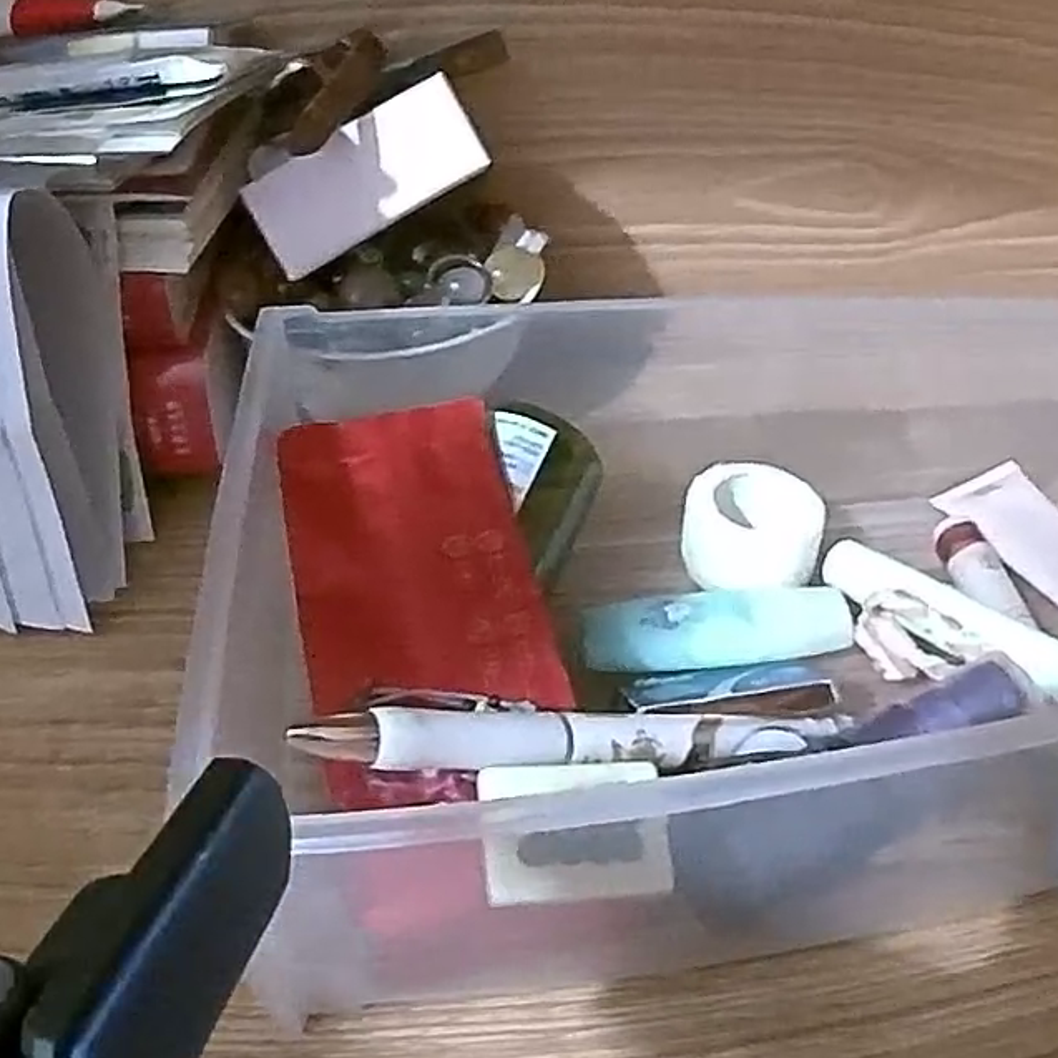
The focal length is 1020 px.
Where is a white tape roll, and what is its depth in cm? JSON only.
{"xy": [749, 520], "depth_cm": 29.9}
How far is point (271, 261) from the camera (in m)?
0.299
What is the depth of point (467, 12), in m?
0.330
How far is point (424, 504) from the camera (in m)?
0.233
